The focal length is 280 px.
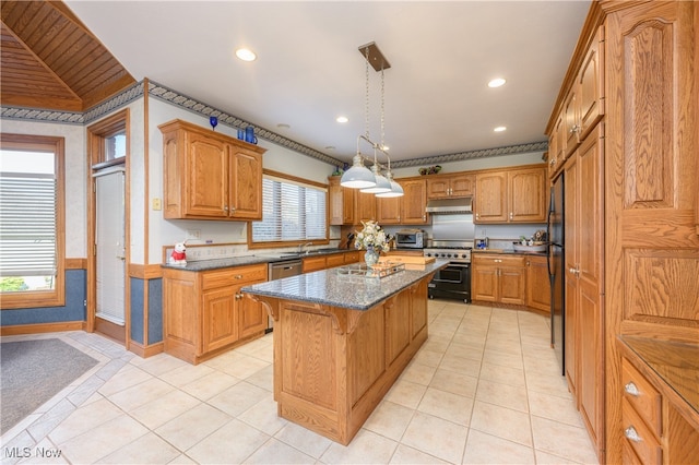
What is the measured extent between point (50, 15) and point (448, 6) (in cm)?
343

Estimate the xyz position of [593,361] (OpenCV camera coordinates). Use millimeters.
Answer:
(1330, 705, 1534)

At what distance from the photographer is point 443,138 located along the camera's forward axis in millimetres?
4516

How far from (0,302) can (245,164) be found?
3.36 metres

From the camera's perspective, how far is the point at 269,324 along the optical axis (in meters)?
3.53

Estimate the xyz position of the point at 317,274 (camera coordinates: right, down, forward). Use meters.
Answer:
(-0.28, 0.37, 2.47)

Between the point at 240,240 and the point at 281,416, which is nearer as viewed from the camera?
the point at 281,416

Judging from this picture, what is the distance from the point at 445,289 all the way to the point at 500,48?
3724 millimetres

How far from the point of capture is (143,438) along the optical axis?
1746 millimetres

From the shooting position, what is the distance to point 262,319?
3.41 meters

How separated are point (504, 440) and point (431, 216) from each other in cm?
426

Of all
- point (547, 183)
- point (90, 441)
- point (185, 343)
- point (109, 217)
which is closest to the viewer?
point (90, 441)

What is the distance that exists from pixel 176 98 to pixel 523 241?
17.8 feet

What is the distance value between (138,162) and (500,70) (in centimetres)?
369

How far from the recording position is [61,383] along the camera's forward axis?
238cm

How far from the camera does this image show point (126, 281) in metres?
3.04

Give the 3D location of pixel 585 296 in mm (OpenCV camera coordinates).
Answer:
(1412, 381, 1682)

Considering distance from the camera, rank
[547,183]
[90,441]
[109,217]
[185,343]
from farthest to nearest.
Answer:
[547,183] > [109,217] > [185,343] > [90,441]

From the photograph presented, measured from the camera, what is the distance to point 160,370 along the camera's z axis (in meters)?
2.60

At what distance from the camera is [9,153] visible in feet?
11.2

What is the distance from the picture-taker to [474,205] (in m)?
5.07

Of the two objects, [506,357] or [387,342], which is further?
[506,357]

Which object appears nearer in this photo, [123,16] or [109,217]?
[123,16]
